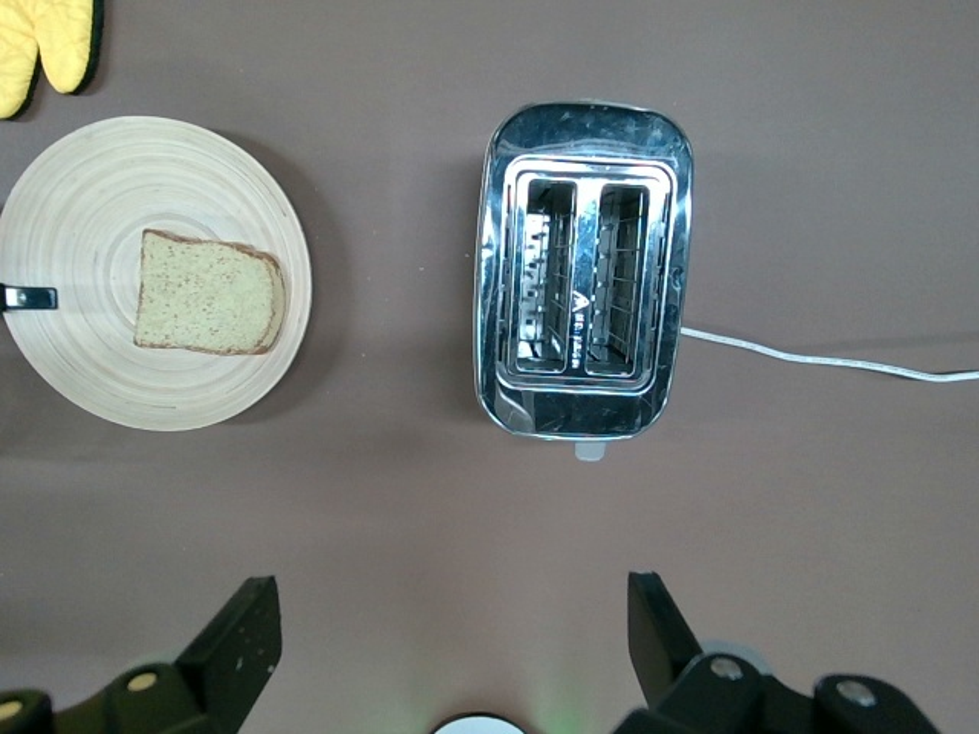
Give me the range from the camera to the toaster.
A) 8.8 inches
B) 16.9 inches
B) 16.9 inches
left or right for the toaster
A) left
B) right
B) right
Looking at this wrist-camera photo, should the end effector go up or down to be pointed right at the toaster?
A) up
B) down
A) up
